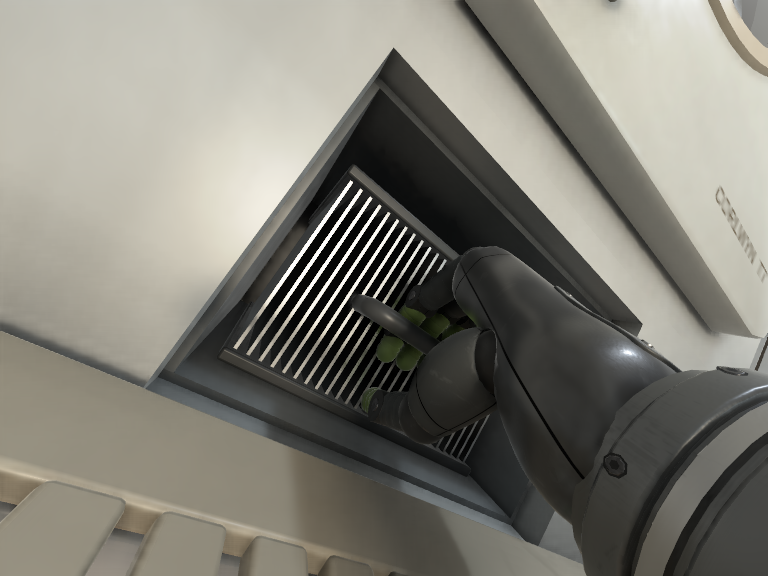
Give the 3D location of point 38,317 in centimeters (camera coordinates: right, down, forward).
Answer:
(-10.8, 0.9, 8.9)

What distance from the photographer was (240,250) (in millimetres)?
108

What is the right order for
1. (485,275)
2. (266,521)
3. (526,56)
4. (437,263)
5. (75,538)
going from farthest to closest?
(437,263), (526,56), (485,275), (266,521), (75,538)

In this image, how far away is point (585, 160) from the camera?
0.547 feet

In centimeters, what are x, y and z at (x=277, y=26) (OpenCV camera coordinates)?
(-4.0, -9.8, 10.7)

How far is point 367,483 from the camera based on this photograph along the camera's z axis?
0.12 meters

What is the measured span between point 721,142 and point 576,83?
0.415 feet

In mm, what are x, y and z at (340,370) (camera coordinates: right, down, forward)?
(-29, 55, 189)

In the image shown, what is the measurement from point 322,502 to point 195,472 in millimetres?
41

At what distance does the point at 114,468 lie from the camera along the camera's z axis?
65 mm

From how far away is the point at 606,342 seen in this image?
0.07m

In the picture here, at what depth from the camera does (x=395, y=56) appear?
0.13 meters

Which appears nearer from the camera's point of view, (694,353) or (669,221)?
(669,221)

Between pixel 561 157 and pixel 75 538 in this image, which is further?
pixel 561 157

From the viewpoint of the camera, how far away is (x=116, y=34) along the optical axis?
0.296 ft

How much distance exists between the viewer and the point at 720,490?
0.04m

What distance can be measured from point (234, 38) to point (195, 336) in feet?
0.38

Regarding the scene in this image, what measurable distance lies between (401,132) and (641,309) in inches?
8.18

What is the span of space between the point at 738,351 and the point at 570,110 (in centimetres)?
30.1

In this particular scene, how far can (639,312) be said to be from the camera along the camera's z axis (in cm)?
20.3

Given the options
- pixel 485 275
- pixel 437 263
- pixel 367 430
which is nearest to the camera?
pixel 485 275

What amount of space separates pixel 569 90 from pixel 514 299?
120mm

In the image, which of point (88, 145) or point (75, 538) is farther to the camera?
point (88, 145)
